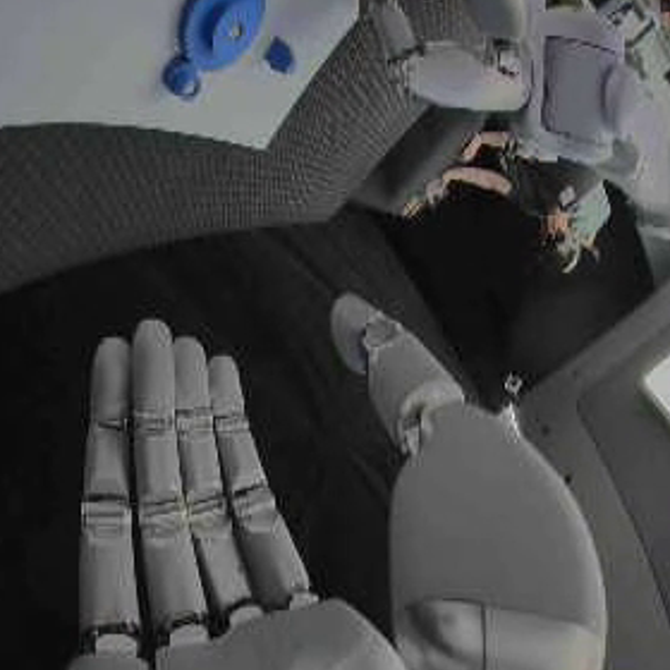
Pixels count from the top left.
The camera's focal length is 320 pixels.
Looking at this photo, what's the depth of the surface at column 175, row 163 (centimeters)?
26 cm
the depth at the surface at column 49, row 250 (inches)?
7 in
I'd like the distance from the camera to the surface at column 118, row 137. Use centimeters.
19 cm
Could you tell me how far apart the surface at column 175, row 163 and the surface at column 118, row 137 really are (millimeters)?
69 mm
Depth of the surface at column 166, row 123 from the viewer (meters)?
0.21 m
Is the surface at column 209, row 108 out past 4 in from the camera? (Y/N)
Y
